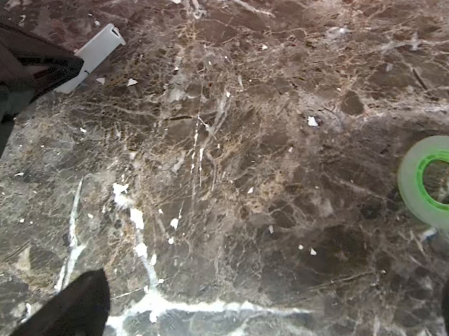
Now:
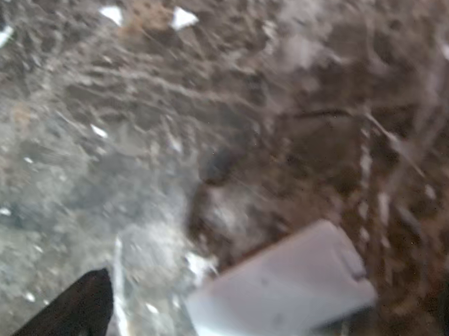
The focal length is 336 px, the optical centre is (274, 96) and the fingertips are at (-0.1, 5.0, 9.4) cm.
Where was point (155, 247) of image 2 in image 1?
[98, 183]
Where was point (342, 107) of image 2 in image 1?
[189, 115]
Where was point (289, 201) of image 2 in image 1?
[164, 155]
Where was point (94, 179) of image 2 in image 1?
[75, 153]
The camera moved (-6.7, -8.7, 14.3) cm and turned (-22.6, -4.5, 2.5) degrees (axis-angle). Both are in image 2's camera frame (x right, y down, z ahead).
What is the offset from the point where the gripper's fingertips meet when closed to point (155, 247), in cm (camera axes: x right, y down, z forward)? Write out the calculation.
Match in image 1: (98, 183)
Lens distortion: small
With the camera's turn undone = (98, 183) rotated by (22.6, 4.5, -2.5) degrees = (135, 54)
Disparity in y = 54 - 247 = -193 px
Pixels from centre = 54 - 96 = -42 px
Depth = (focal length * move down - pixels from centre * move ahead) / disparity = (336 * (-8.7) - (-42) * 14.3) / (-193) = (-2923.2 - (-600.6)) / (-193) = -2322.6 / (-193) = 12.0 cm
Right of the camera: about -4.2 cm
Down from the camera: about 5.0 cm
From the fingertips = (right, down, depth) - fingertips = (-4.2, 5.0, 12.0) - (-0.1, 5.0, 9.4) = (-4.1, 0.0, 2.6) cm
Between the fingers? no
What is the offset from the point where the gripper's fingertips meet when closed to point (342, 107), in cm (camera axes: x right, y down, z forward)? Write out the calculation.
Match in image 1: (189, 115)
Lens distortion: small
With the camera's turn undone = (189, 115) rotated by (22.6, 4.5, -2.5) degrees = (211, -18)
Disparity in x = 211 - 342 = -131 px
Pixels from centre = 211 - 274 = -63 px
Depth = (focal length * move right - pixels from centre * move ahead) / disparity = (336 * (-6.7) - (-63) * 14.3) / (-131) = (-2251.2 - (-900.9)) / (-131) = -1350.3 / (-131) = 10.3 cm
Right of the camera = (x - centre x) * depth / focal length = (342 - 274) * 10.3 / 336 = 2.1 cm
Down from the camera = (y - centre y) * depth / focal length = (107 - 96) * 10.3 / 336 = 0.3 cm
From the fingertips = (right, down, depth) - fingertips = (2.1, 0.3, 10.3) - (-0.1, 5.0, 9.4) = (2.2, -4.7, 0.9) cm
Between the fingers? no
